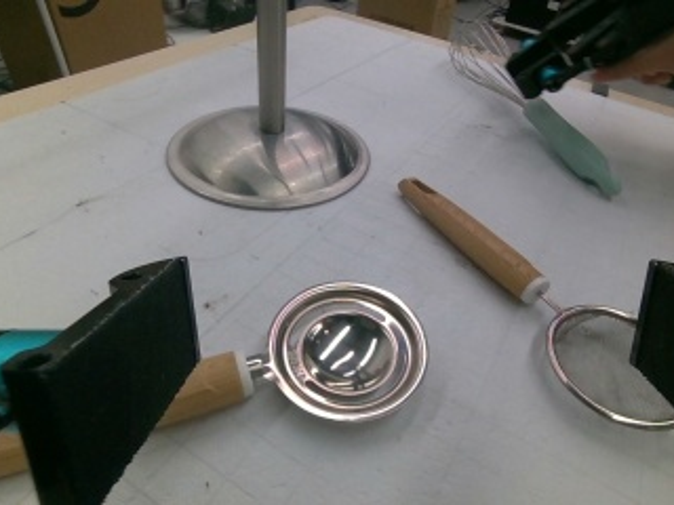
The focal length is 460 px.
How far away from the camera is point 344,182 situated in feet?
1.059

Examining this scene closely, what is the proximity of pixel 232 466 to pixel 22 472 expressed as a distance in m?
0.071

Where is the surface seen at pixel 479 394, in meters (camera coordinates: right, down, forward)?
(0.065, 0.065, 0.205)

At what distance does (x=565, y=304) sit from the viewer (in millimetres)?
254

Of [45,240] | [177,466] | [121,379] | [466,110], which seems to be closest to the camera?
[121,379]

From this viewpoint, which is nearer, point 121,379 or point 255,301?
point 121,379

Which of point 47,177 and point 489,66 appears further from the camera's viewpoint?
point 489,66

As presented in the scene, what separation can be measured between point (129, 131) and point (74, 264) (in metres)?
0.149

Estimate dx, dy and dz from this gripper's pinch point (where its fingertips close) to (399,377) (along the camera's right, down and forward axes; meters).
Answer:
(0.009, 0.048, 0.085)

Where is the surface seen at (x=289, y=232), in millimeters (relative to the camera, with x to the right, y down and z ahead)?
(-28, -12, 282)

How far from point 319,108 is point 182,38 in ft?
6.612

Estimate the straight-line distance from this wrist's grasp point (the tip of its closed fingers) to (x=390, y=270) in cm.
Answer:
15.2

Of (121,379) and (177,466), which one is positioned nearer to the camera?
(121,379)

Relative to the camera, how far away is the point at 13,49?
1.552 metres

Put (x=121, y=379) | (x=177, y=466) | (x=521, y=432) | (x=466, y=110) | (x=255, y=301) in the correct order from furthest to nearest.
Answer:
(x=466, y=110)
(x=255, y=301)
(x=521, y=432)
(x=177, y=466)
(x=121, y=379)

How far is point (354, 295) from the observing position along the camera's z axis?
0.228 m

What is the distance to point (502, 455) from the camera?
0.184 metres

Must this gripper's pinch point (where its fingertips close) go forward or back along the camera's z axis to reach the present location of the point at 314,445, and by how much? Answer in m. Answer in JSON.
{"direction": "forward", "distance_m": 0.070}

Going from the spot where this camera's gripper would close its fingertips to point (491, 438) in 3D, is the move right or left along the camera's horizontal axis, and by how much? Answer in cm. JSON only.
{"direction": "right", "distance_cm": 4.8}

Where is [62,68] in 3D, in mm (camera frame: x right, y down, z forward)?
(-866, -584, 1490)

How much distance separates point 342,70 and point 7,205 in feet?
1.095

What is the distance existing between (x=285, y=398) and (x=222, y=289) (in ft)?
0.240

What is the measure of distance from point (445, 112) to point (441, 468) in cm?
34.4

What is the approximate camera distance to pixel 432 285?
0.257 m

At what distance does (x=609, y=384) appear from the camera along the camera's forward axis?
0.214 metres

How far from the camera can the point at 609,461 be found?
0.606 feet

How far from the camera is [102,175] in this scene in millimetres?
310
